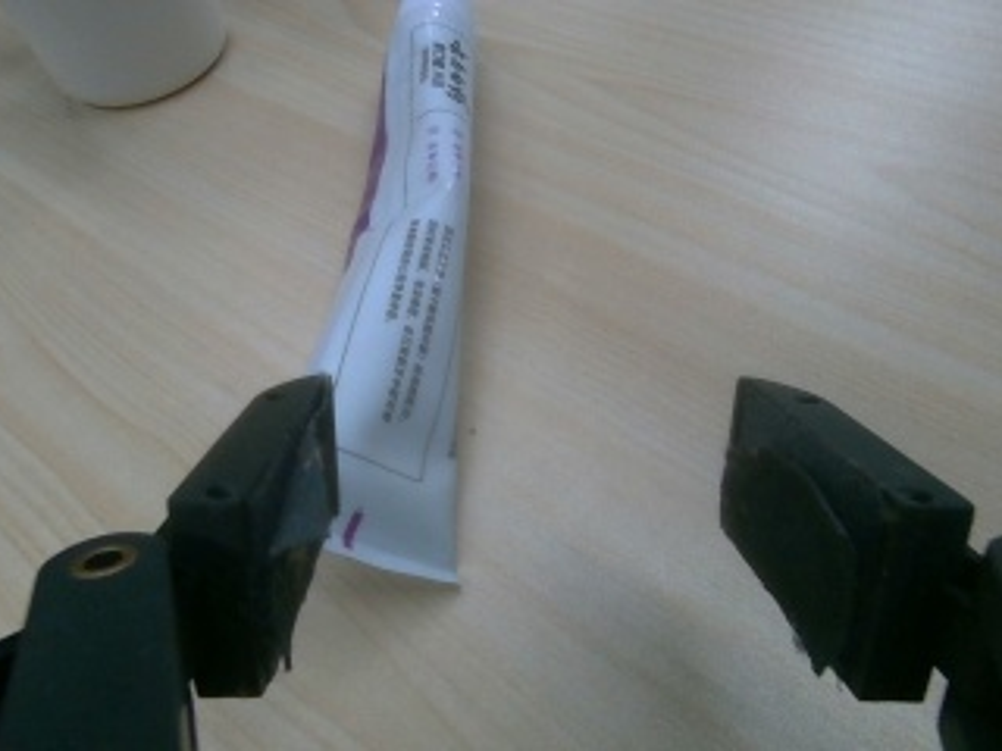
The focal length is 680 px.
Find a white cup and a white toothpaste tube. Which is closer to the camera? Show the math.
White cup: at (126, 51), depth: about 23.8 cm
White toothpaste tube: at (389, 348), depth: about 14.3 cm
Compare the depths: 14.3 < 23.8
Closer to the camera: white toothpaste tube
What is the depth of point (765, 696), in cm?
12.5
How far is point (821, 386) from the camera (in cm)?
15.9
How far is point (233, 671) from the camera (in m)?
0.068
